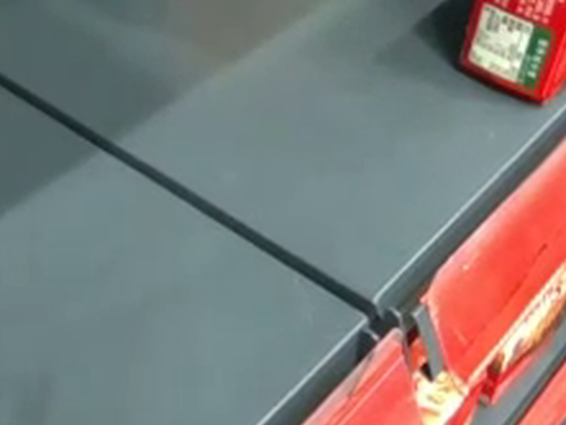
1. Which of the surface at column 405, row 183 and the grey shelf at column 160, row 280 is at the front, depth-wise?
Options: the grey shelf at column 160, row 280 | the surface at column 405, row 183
the grey shelf at column 160, row 280
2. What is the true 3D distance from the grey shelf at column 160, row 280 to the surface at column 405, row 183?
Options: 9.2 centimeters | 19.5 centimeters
9.2 centimeters
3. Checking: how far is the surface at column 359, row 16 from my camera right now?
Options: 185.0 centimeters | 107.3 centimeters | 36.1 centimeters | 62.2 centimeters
36.1 centimeters
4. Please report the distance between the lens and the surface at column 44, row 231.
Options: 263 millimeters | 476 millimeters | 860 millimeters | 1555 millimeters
263 millimeters
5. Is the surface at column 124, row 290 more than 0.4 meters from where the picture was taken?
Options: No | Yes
No
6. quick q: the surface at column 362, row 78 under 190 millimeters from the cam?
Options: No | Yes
No
